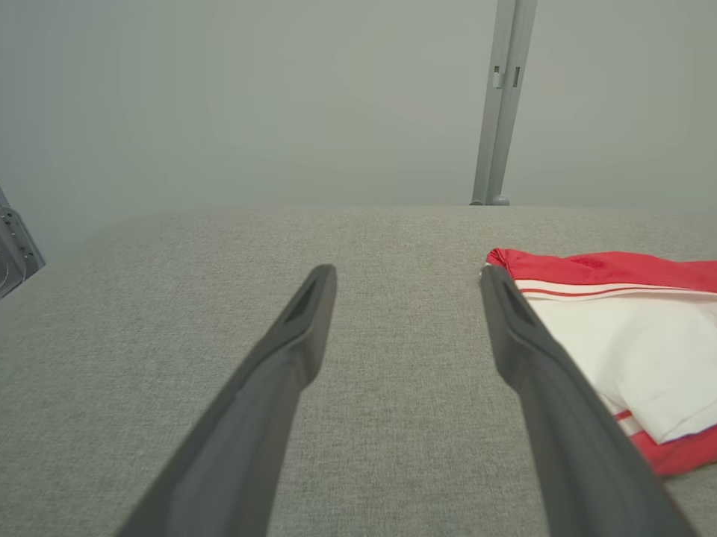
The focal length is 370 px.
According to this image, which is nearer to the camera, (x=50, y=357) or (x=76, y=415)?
(x=76, y=415)

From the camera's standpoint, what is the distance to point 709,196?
2.440 ft

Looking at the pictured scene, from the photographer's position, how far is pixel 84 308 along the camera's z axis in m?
0.315

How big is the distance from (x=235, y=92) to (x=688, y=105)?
896 millimetres

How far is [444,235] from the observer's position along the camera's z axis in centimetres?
37.6

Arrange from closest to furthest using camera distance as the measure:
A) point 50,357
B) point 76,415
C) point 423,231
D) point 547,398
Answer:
1. point 547,398
2. point 76,415
3. point 50,357
4. point 423,231

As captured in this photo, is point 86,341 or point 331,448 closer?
point 331,448

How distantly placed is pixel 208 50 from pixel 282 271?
1.732 feet

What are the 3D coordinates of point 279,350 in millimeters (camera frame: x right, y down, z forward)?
(-16, 17, 77)

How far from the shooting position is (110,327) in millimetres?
291

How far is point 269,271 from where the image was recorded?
335 mm

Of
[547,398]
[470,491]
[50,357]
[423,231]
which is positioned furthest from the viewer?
[423,231]

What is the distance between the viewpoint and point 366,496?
18.0cm

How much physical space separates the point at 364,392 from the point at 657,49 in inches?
32.62

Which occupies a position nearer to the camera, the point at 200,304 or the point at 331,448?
the point at 331,448

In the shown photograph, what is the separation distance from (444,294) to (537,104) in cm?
58.1

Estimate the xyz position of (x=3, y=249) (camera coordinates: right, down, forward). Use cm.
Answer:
(-77.8, -4.2, 84.3)

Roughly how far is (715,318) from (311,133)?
667 millimetres

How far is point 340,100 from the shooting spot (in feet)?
2.213

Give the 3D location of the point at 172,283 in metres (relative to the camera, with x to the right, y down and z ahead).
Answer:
(-0.159, 0.012, 0.331)

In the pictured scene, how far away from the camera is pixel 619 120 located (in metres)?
0.669

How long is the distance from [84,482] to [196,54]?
67.7 centimetres

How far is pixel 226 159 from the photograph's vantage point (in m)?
0.750
